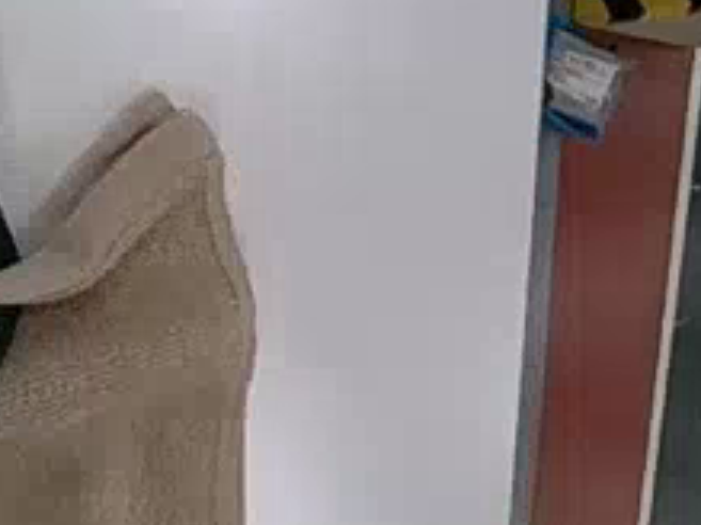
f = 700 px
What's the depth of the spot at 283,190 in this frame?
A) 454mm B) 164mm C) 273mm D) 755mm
C
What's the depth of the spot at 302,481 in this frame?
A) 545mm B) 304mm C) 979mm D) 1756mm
B
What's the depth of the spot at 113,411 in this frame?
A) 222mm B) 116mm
A
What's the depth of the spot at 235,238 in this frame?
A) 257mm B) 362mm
A
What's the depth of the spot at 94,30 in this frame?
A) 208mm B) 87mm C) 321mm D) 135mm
A
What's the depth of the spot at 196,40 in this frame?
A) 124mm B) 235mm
B
